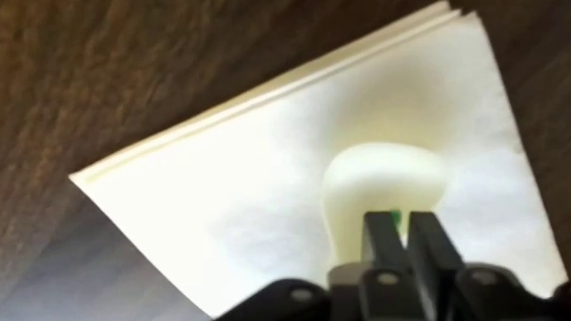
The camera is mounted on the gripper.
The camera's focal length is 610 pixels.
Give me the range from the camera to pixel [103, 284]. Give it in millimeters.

The camera is 222 mm from pixel [103, 284].

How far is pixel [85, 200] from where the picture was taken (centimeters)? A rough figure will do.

19 cm or so.

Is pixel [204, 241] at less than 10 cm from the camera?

no

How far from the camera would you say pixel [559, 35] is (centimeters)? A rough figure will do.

Somewhere near 15 cm.

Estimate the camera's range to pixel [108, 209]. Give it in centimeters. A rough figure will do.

Its depth is about 19 cm.

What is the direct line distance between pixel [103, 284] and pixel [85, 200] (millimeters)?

~44 mm

